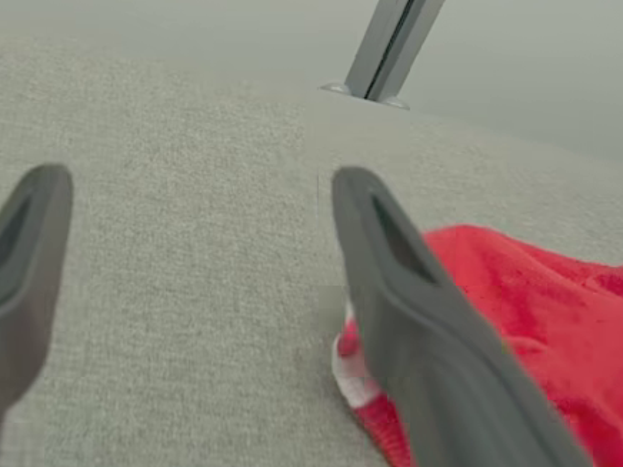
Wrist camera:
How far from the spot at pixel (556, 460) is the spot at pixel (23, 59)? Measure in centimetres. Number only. 35.0
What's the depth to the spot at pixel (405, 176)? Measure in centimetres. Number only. 37.1
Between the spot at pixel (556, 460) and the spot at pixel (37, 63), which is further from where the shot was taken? spot at pixel (37, 63)
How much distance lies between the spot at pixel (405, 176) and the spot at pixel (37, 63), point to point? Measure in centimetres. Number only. 20.3
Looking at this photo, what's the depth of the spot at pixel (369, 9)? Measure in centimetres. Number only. 71.8
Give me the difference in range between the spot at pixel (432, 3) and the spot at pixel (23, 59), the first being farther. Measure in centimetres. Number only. 37.8
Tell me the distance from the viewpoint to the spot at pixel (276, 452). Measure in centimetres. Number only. 21.9
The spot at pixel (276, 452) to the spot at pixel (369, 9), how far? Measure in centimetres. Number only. 58.6
